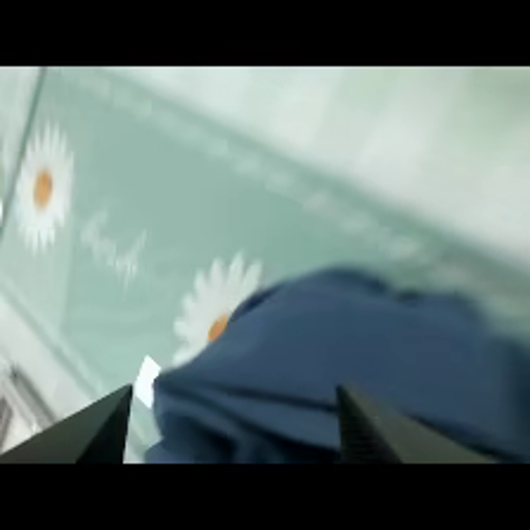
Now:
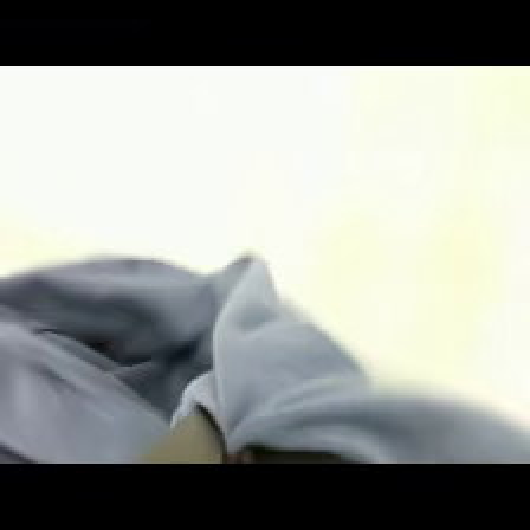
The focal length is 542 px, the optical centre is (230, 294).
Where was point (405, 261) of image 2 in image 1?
out of view
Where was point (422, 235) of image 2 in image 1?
out of view
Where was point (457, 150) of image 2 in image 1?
out of view
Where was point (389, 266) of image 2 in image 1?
out of view
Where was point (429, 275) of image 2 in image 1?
out of view
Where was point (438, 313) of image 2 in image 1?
out of view
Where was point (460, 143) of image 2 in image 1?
out of view
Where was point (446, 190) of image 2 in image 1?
out of view
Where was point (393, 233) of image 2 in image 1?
out of view
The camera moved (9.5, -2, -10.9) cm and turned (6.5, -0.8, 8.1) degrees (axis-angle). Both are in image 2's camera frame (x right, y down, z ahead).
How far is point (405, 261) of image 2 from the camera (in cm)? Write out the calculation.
Same point in image 1: out of view, so can't triangulate
Depth ≈ 32.9 cm
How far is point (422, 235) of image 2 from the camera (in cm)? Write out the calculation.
Same point in image 1: out of view, so can't triangulate
Depth ≈ 31.9 cm
